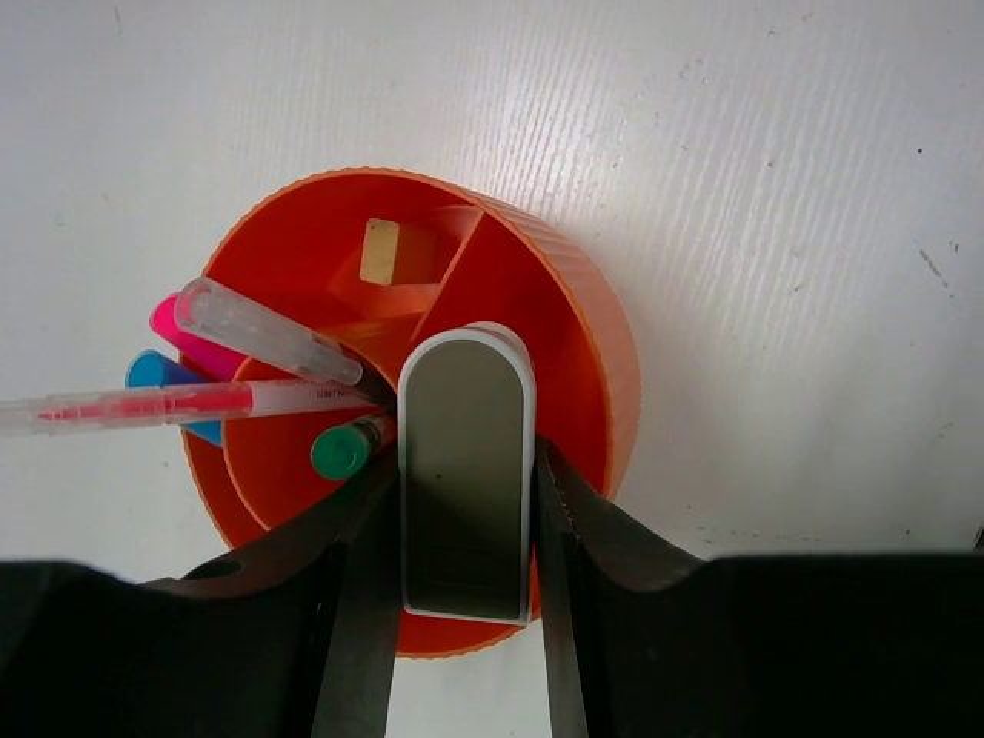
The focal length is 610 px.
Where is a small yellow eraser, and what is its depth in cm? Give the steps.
Pixel: (397, 252)
Edges: (397, 283), (404, 225)
Size in the image = √((404 − 397)² + (283 − 225)²) = 58 px
Physical size ≈ 2.0 cm
Depth = focal length × physical size / size in the image = 610 × 2.0 / 58 = 21.0 cm
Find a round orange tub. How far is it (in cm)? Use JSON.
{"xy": [508, 269], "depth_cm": 19.7}
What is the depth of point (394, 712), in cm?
32.2
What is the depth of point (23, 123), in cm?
34.4
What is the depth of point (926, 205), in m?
0.206
